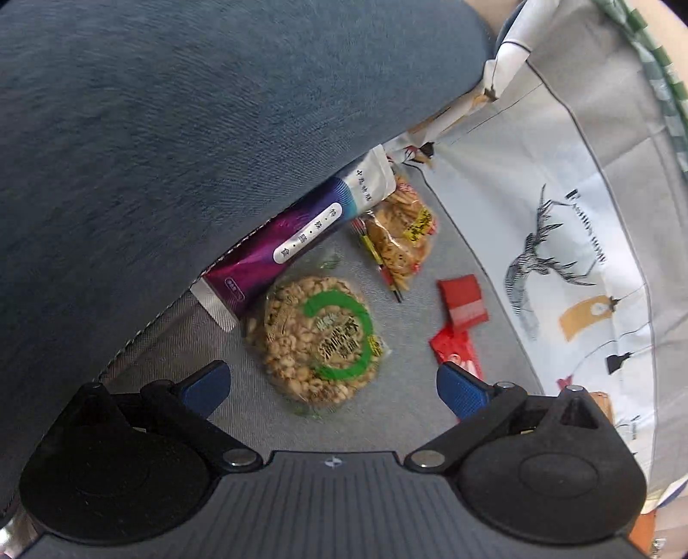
**8.4 centimeters: is the spot at pixel (221, 451) farther than that from the camera? Write 1 for yes and 0 for no.**
0

**Work out which of the spot at pixel (234, 297) and the spot at pixel (191, 82) is closer to the camera. Use a full sentence.**
Of the two, the spot at pixel (234, 297) and the spot at pixel (191, 82), the one nearest the camera is the spot at pixel (191, 82).

**Looking at this photo, what's the depth of the spot at pixel (160, 55)? Measure in cm. Use a full sentence.**
The depth of the spot at pixel (160, 55) is 4.0 centimeters.

**Find the distance between the spot at pixel (195, 313) and the camera. Measure in cm. Use a full sentence.**
The distance from the camera to the spot at pixel (195, 313) is 16.6 centimeters.

**If I'm looking through this camera, how far away is the spot at pixel (317, 38)? Measure in cm. Use a full sentence.**
The range from the camera to the spot at pixel (317, 38) is 7.3 centimeters.

**I need to know: is the spot at pixel (343, 275) over 20 centimeters from the camera? Write 1 for yes and 0 for no.**
1

**How far from the spot at pixel (191, 82) is the spot at pixel (160, 55)? Measure in cm. Use a full sentence.**
Measured in 3D, the distance from the spot at pixel (160, 55) to the spot at pixel (191, 82) is 1.0 centimeters.

